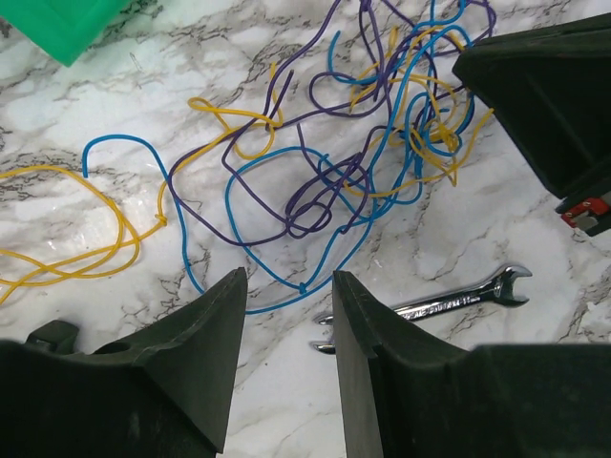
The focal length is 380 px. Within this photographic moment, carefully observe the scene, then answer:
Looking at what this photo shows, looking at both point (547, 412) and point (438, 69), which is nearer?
point (547, 412)

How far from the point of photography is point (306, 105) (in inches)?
8.34

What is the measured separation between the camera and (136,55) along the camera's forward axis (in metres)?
0.192

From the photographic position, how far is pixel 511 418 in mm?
29

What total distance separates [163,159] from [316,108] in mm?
89

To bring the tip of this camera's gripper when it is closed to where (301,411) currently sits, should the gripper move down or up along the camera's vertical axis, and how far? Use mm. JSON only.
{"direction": "down", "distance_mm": 89}

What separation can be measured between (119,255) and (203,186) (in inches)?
2.26

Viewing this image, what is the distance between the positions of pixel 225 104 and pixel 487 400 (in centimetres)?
20.1

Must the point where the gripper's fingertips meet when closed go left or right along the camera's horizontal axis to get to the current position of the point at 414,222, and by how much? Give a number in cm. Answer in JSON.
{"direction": "right", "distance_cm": 7.2}

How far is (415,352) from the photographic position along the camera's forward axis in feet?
0.233

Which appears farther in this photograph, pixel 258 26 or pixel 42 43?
pixel 258 26

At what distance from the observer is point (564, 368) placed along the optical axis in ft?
0.104

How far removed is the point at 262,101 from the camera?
0.678 ft

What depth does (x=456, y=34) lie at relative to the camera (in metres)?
0.227

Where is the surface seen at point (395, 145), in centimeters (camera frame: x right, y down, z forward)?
(5.2, -5.3, 22.4)

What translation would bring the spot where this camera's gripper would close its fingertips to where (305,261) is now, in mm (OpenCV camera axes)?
(5, -2, 69)

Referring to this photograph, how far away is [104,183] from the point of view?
0.194 metres

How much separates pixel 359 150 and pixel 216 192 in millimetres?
86

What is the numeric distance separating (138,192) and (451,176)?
0.183 meters

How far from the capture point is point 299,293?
0.219 metres

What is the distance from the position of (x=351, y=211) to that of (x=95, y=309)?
151 mm

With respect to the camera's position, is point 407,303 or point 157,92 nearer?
point 157,92

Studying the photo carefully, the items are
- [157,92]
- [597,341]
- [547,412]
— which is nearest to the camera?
[547,412]

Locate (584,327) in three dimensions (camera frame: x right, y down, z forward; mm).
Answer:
(196, 67, 262)

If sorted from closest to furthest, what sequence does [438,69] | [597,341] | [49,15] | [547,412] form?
1. [547,412]
2. [49,15]
3. [438,69]
4. [597,341]

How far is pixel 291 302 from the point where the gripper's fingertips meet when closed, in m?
0.073

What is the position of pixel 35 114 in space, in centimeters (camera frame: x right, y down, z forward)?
(-13.7, -6.0, 18.5)
